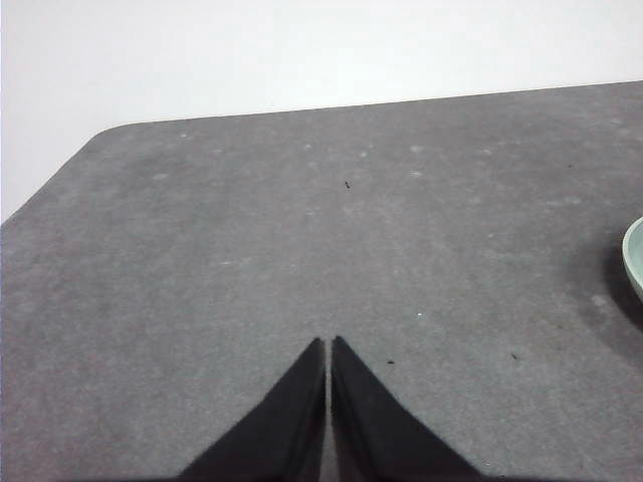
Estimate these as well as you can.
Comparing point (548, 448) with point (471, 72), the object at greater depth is point (471, 72).
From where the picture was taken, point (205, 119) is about 68 centimetres away.
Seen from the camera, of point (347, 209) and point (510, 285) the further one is point (347, 209).
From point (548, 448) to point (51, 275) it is 37 centimetres.
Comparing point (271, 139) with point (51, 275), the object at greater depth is point (271, 139).
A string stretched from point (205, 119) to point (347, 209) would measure 36 centimetres.
